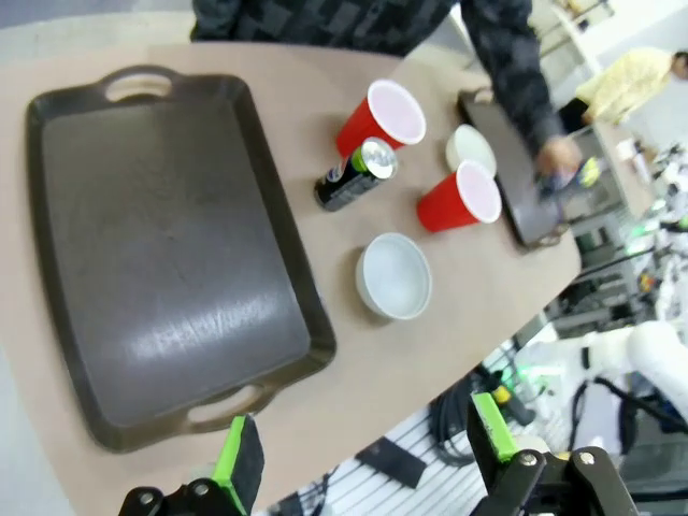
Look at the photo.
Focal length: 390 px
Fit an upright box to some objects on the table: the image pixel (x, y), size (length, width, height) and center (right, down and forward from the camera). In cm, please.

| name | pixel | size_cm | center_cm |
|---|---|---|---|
| small dark tray | [182, 294] | [40.3, 28.3, 2.0] | [-18.5, -2.9, 38.2] |
| black soda can | [374, 161] | [5.2, 4.9, 11.3] | [0.7, -9.8, 47.9] |
| white bowl | [393, 276] | [11.6, 10.6, 4.4] | [5.6, 2.7, 51.4] |

